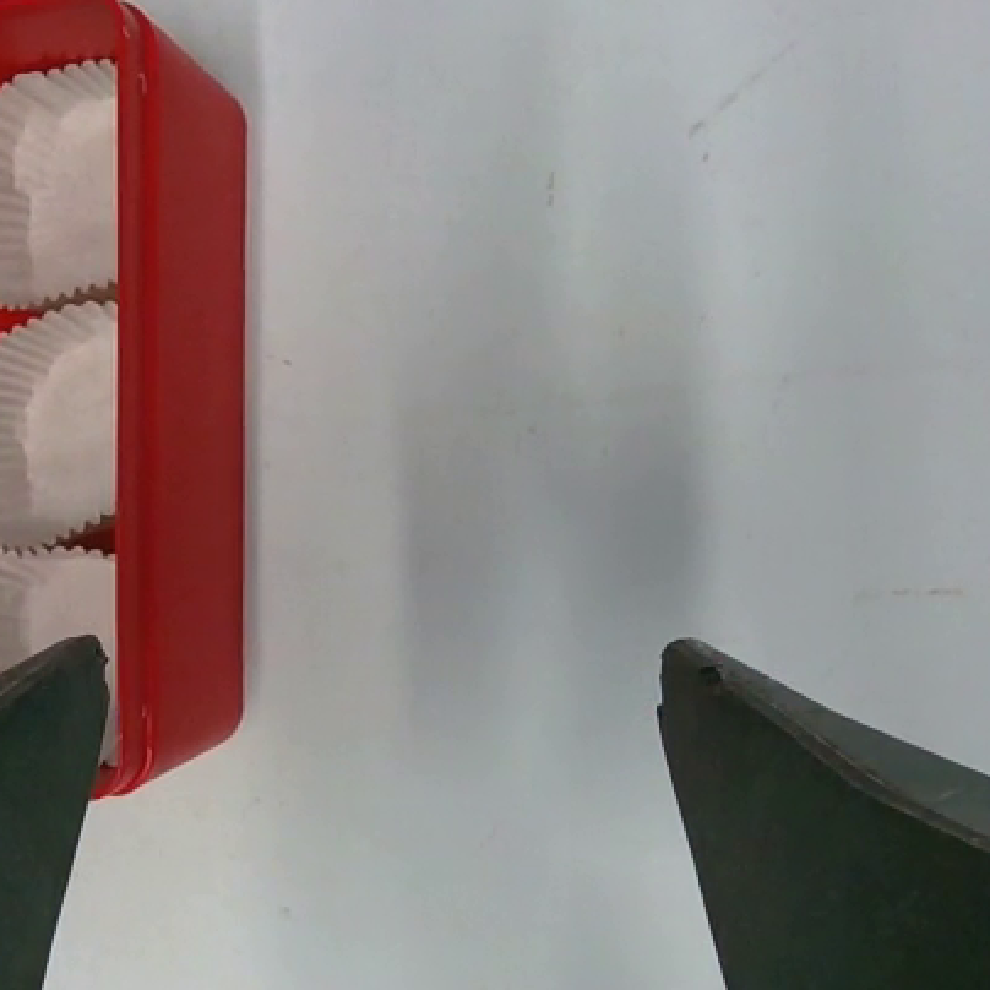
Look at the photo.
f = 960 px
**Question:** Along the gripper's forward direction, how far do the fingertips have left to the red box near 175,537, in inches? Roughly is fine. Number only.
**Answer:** 3

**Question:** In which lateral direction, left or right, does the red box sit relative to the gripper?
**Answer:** left

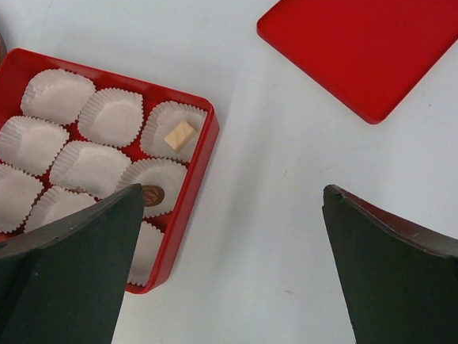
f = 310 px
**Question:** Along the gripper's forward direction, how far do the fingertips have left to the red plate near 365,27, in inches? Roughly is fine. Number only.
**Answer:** 12

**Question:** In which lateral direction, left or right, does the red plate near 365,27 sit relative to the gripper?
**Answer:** right

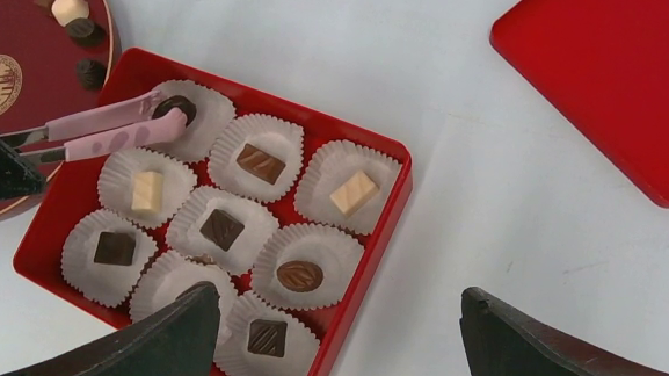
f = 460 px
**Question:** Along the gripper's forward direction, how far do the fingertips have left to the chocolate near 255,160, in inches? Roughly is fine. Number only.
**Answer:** 8

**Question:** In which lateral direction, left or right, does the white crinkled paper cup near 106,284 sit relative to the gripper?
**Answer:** left

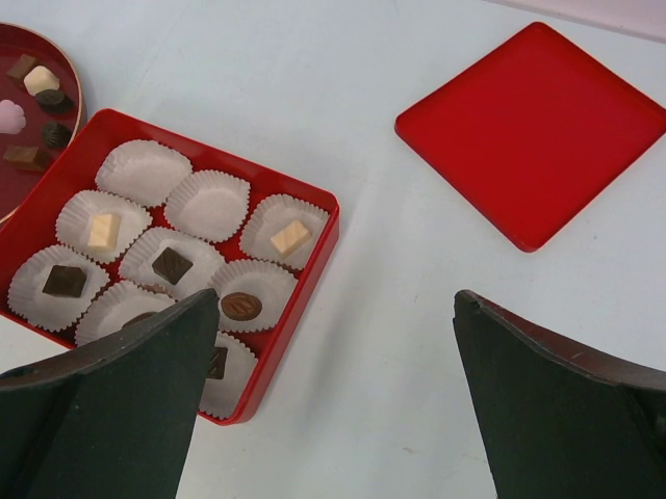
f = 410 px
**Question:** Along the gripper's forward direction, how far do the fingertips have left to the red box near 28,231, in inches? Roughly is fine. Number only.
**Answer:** 6

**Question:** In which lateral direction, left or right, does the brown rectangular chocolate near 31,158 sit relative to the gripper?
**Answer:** left

